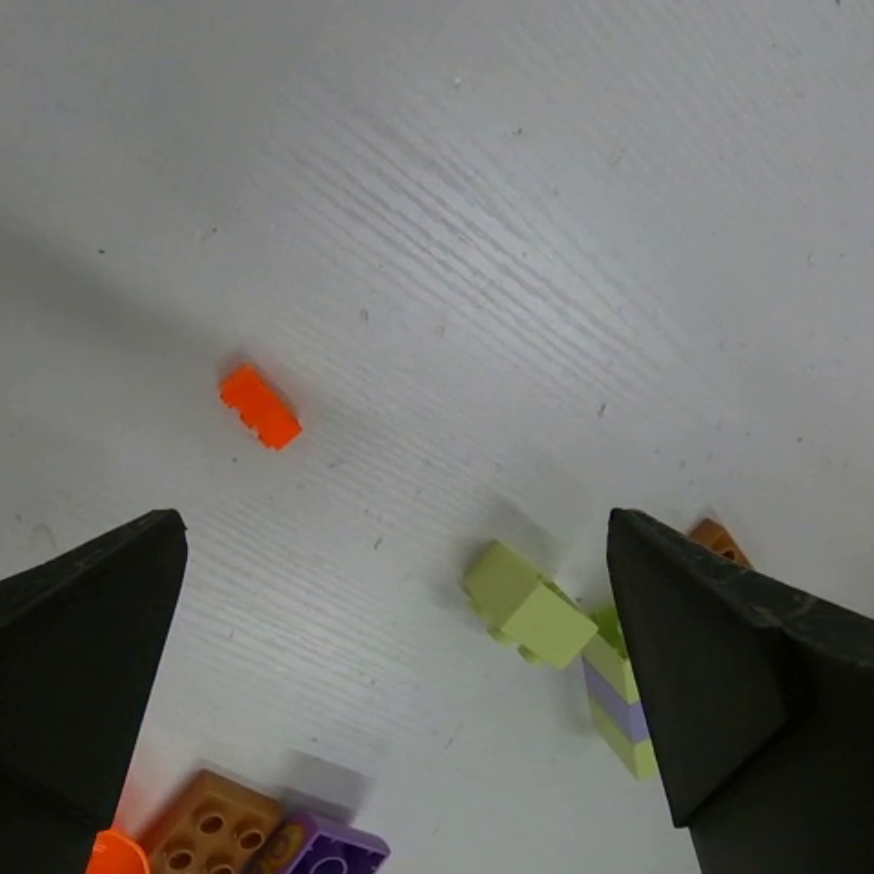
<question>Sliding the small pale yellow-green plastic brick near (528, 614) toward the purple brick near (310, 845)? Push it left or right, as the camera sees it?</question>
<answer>left</answer>
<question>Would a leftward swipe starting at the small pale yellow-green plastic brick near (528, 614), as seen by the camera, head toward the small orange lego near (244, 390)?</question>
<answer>yes</answer>
